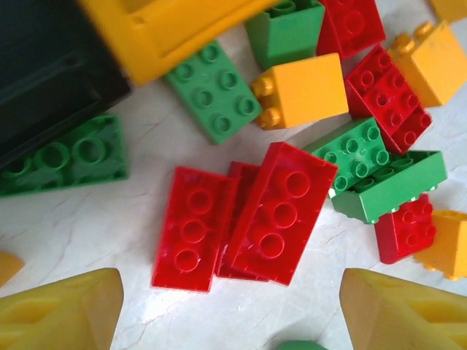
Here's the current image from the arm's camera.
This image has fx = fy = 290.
1. Would moving the green brick @ 220,100 a bit to the left, as the camera sees it, bring it sideways closer to the yellow brick @ 430,58?
a: yes
b: no
b: no
2. If you edit the photo so the green brick @ 220,100 and the yellow brick @ 430,58 trade places, would the yellow brick @ 430,58 then be on the right or left of the green brick @ 220,100?
a: left
b: right
a: left
3. If you convert top-origin pixel y to y-up coordinates using y' = height - y, which has the larger y', the yellow brick @ 430,58 or the red lego @ 278,219?
a: the yellow brick
b: the red lego
a: the yellow brick
